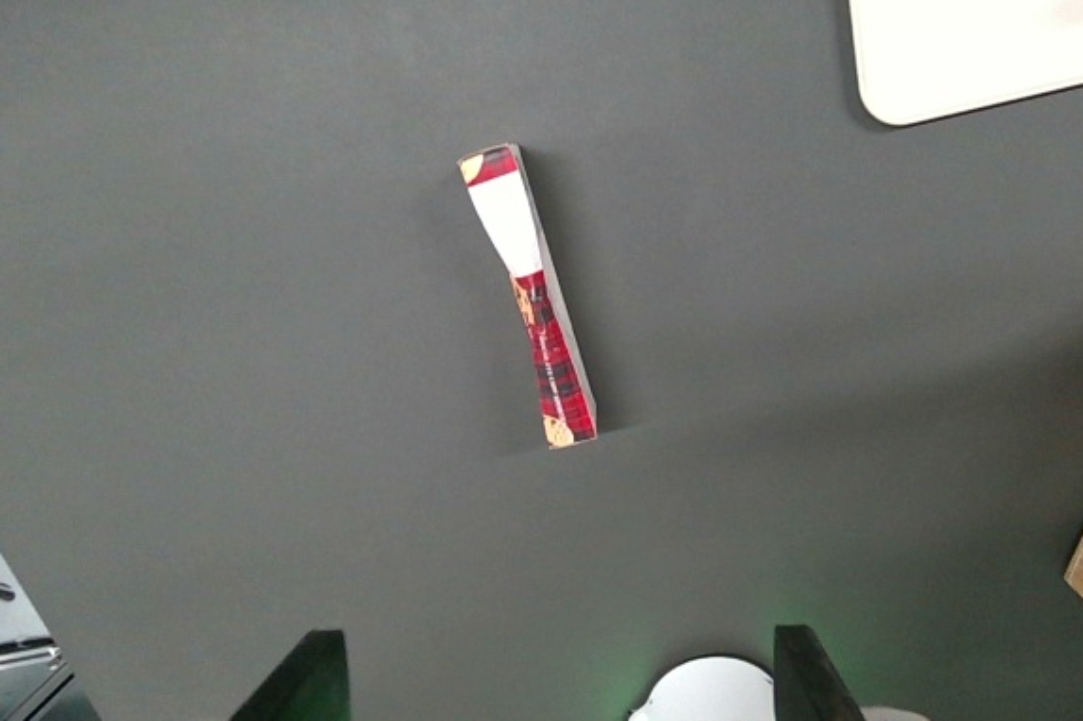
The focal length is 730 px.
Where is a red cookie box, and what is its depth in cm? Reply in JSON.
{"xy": [531, 295], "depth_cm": 56.0}
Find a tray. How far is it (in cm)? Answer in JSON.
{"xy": [982, 40], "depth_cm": 55.9}
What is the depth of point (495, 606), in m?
0.75
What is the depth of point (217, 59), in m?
0.58
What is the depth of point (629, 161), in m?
0.60
